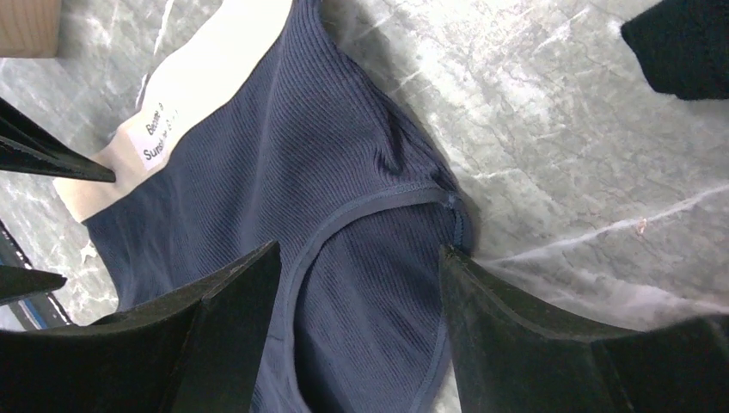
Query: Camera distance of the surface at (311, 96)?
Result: 0.149 metres
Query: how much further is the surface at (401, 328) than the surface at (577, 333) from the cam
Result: 0.105 metres
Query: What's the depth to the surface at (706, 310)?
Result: 0.115 metres
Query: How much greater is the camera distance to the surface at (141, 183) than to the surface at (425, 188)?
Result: 0.099 metres
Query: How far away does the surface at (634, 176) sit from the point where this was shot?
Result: 0.114 metres
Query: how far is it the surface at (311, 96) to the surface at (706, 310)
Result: 0.153 metres
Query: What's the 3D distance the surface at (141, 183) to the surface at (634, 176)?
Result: 0.261 metres
